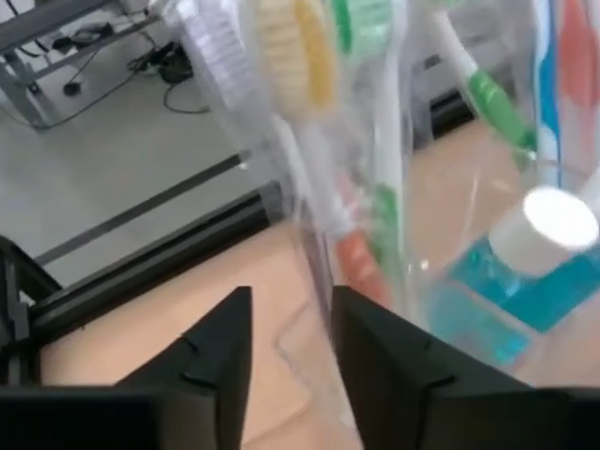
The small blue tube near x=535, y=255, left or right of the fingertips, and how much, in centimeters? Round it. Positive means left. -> -8
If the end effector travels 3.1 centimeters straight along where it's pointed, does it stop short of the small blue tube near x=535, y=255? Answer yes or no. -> no
